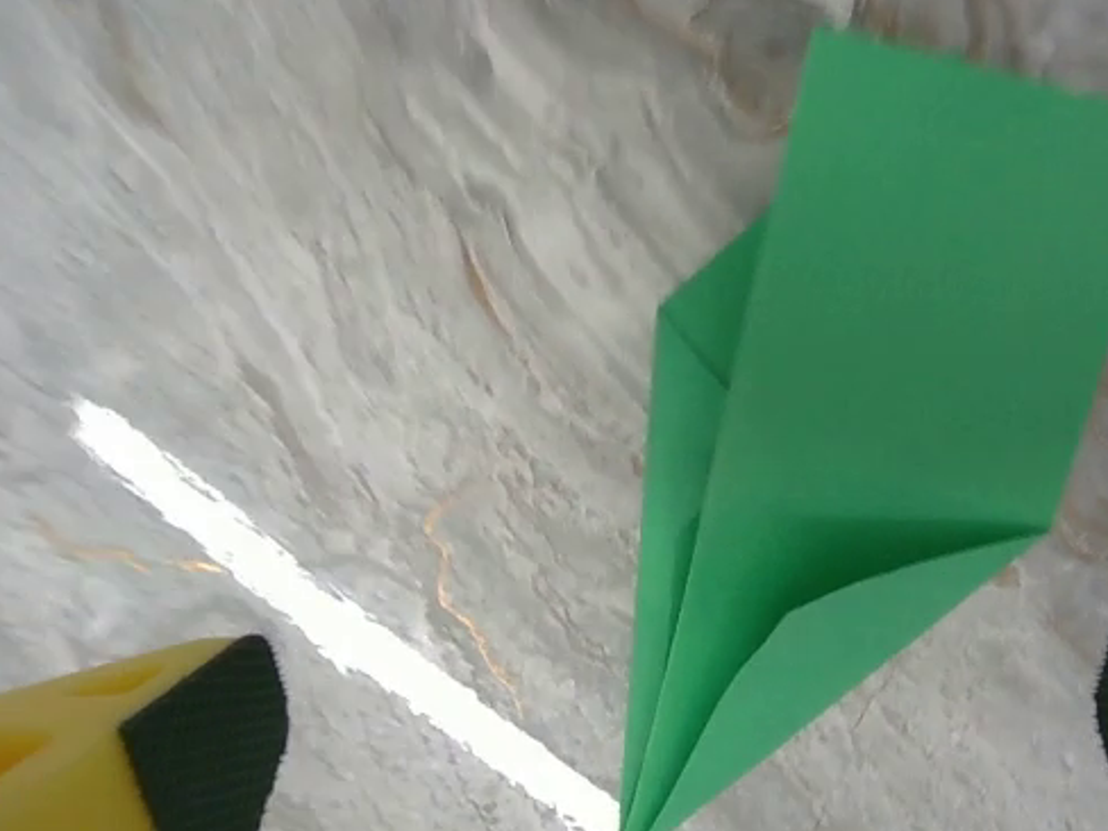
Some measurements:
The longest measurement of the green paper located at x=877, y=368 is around 16.3 centimetres.
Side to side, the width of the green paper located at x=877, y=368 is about 9.7 centimetres.
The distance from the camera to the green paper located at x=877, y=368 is 18.7 centimetres.
